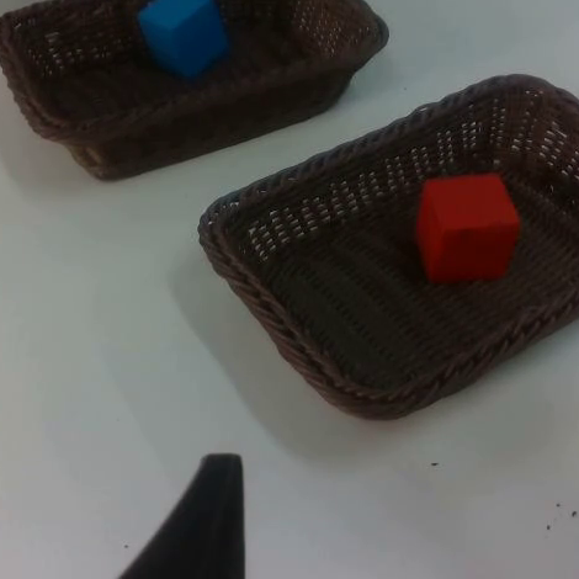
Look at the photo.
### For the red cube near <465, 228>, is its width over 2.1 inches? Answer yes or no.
Yes.

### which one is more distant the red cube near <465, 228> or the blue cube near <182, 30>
blue cube

